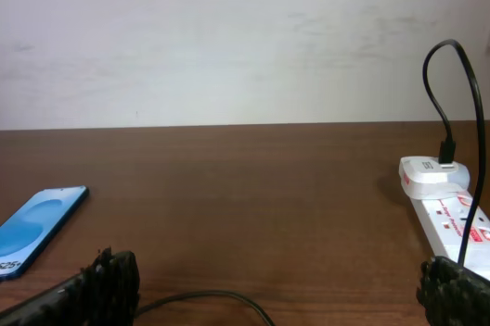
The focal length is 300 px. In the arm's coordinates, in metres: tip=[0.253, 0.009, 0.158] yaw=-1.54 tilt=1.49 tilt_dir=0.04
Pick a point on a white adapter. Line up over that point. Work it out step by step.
White adapter: at (434, 182)
Spot straight below the gripper: below the picture
Offset right in the picture ≈ 0.159 m
Offset up in the picture ≈ 0.216 m
Picture right, in the arm's axes = (cos(yaw), sin(yaw)) = (cos(-1.54), sin(-1.54)) = (0.031, -1.000)
Picture up, in the arm's axes = (-sin(yaw), cos(yaw)) = (1.000, 0.031)
Move = offset right · picture right + offset up · picture up = 0.159 · (0.031, -1.000) + 0.216 · (1.000, 0.031) = (0.221, -0.152) m
Goal = tip + move = (0.253, 0.009) + (0.221, -0.152) = (0.474, -0.143) m
Distance to move = √(0.221² + (-0.152)²) = 0.268 m
Already lined up (within 0.02 m)? 0.268 ≥ 0.02, so no
